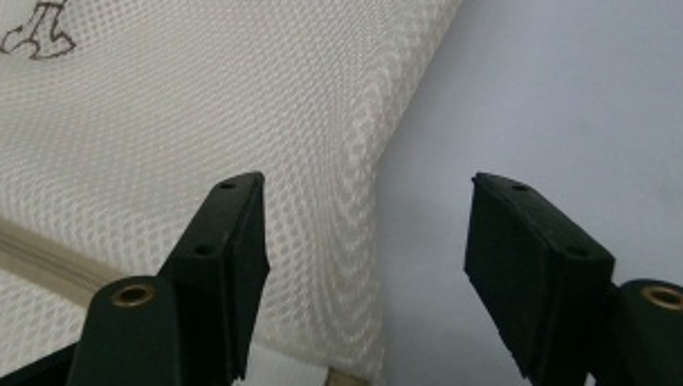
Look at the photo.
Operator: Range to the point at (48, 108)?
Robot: roughly 200mm
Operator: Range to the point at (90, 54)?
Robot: roughly 216mm
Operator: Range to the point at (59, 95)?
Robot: roughly 204mm
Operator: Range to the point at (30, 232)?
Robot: roughly 162mm
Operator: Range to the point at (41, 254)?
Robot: roughly 157mm
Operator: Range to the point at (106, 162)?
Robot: roughly 179mm
